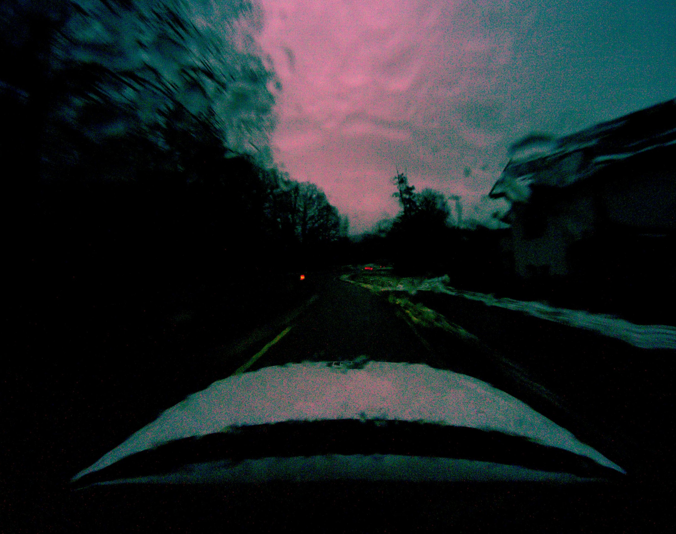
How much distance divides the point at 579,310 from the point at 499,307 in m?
2.08

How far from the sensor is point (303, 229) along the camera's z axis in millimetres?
75579

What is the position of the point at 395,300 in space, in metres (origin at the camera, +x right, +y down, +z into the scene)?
(2.49, 1.65, 11.96)

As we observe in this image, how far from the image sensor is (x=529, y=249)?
1588 cm

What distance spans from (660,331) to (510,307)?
345 cm

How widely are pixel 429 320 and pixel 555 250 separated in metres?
11.6

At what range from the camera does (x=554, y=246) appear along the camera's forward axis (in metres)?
13.7

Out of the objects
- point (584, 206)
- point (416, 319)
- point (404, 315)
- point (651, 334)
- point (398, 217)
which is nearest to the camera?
point (651, 334)

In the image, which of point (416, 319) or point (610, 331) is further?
point (416, 319)

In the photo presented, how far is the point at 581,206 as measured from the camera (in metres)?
12.6

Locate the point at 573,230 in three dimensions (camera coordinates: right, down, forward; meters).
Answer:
(11.50, -1.70, 12.60)

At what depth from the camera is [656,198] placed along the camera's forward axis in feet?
38.0

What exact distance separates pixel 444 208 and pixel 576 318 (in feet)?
108

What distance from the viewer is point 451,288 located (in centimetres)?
1582

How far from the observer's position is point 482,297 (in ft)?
35.5

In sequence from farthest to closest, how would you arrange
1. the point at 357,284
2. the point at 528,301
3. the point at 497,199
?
the point at 357,284 → the point at 497,199 → the point at 528,301

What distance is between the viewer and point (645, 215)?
38.8ft

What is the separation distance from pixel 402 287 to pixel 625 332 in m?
13.9

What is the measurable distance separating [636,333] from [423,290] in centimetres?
1080

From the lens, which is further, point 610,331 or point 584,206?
point 584,206

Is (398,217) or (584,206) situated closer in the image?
(584,206)

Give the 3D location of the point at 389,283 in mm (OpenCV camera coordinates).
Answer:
(4298, 1661, 23346)

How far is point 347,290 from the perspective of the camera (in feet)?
57.8
